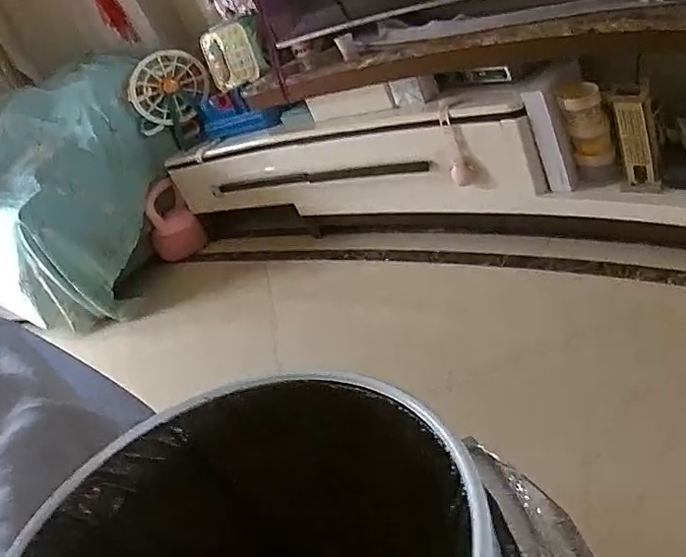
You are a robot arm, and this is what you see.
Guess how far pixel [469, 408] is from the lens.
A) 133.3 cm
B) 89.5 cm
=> B
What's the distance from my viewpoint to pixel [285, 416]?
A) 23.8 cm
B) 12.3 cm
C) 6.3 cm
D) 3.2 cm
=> A
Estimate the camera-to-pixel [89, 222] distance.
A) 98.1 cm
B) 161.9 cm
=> B
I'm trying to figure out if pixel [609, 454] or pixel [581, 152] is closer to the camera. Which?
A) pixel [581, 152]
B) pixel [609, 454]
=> B
